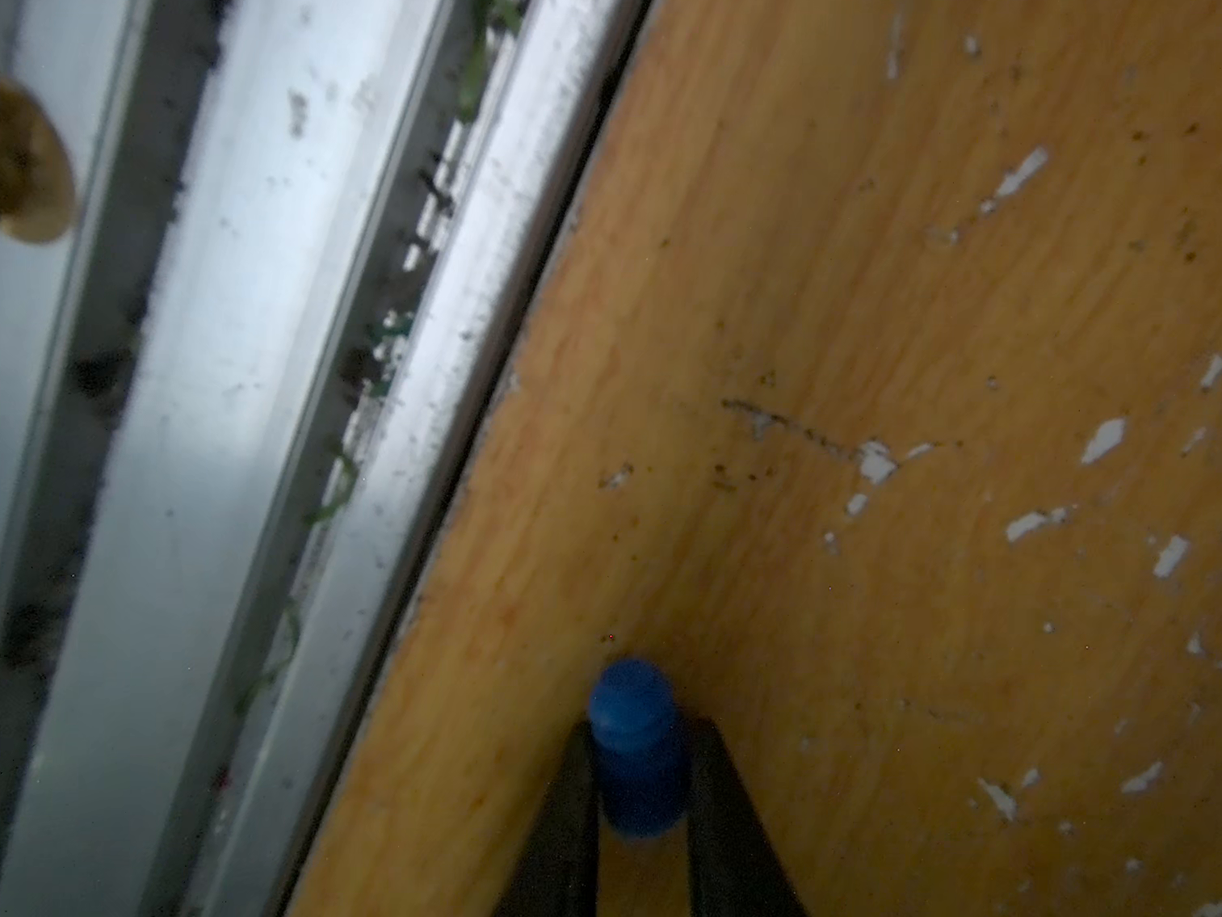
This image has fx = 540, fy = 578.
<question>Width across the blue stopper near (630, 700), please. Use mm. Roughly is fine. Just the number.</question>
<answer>15</answer>
